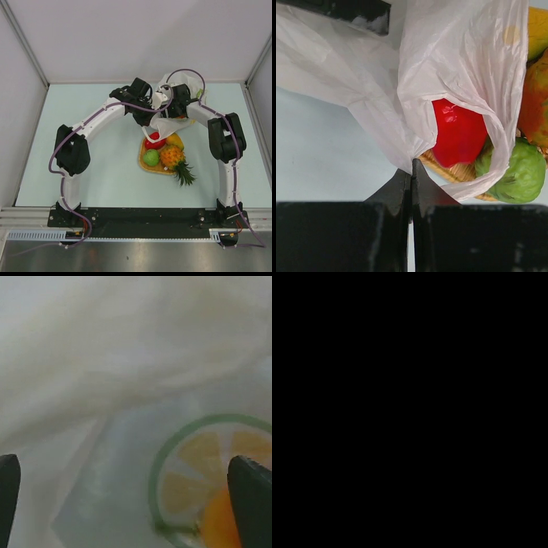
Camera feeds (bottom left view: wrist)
The distance from the camera to pixel (x=51, y=479) is 7.0 inches.
The camera is separated from pixel (x=78, y=494) by 7.0 inches.
The camera sees pixel (x=212, y=302) at a depth of 6.4 inches.
From pixel (x=212, y=302) to pixel (x=10, y=294) it is 3.2 inches.
Along the camera's viewing axis, pixel (x=197, y=537) is 7.0 inches out.
